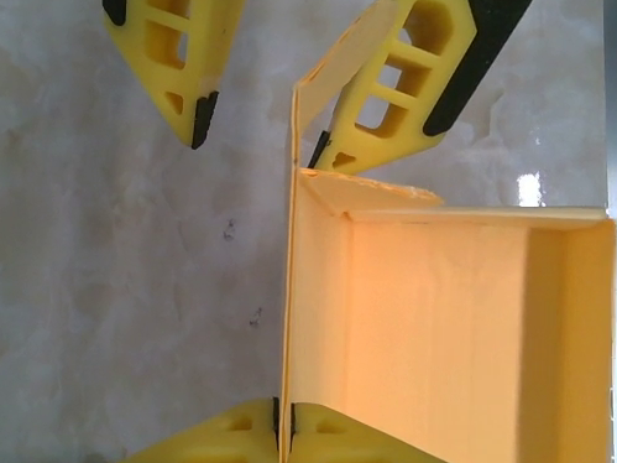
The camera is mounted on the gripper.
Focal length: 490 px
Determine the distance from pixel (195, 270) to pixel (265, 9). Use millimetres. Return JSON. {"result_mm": 168}
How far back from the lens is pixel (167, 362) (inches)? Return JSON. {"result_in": 10.8}
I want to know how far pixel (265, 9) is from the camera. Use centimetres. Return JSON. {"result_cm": 30.8}
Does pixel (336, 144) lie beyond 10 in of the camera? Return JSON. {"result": false}
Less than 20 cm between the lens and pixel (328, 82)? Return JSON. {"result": true}
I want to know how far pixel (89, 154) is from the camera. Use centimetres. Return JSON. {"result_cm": 29.6}
